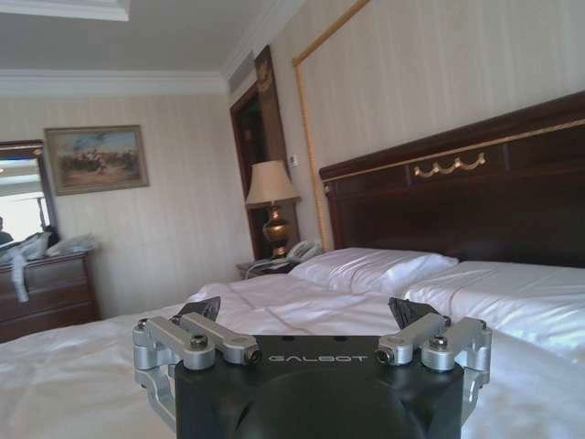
Input: which one is more distant the point at (474, 226) or the point at (387, 81)
Output: The point at (387, 81).
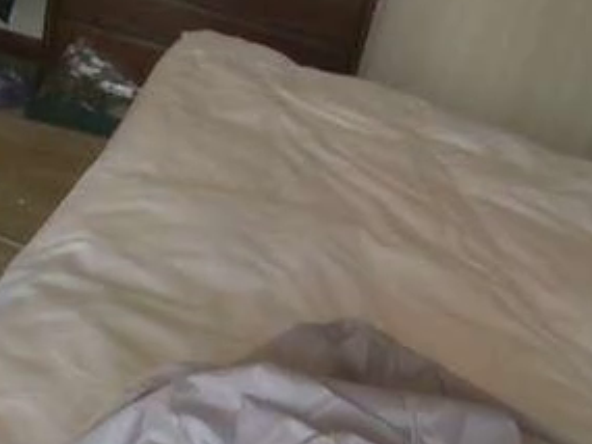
Input: which one is more distant the point at (547, 84) or the point at (75, 19)
Output: The point at (547, 84).
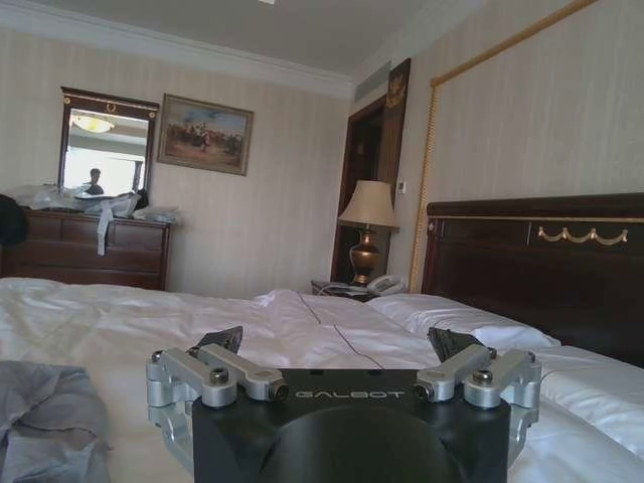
Input: which one is more distant the point at (200, 318) or the point at (218, 43)
Output: The point at (218, 43).
